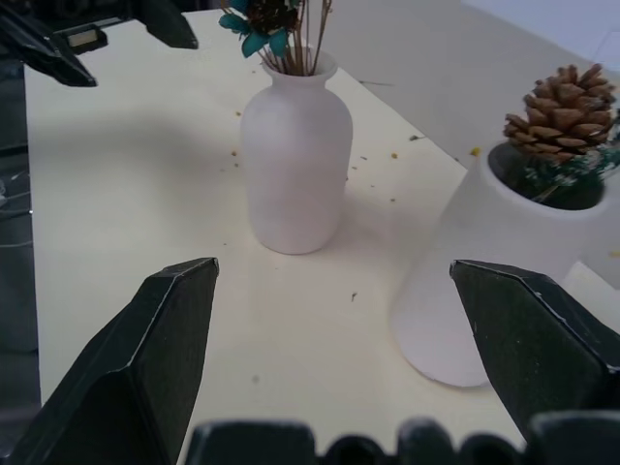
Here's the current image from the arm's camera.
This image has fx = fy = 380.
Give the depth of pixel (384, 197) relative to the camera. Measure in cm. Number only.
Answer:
36.7
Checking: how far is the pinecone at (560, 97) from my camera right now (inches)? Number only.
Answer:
6.1
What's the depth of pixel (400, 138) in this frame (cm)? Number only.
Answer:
43.9
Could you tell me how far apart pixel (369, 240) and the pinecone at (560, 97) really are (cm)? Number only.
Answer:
18.9
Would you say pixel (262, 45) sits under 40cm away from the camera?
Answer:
yes
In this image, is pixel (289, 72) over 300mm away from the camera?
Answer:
no
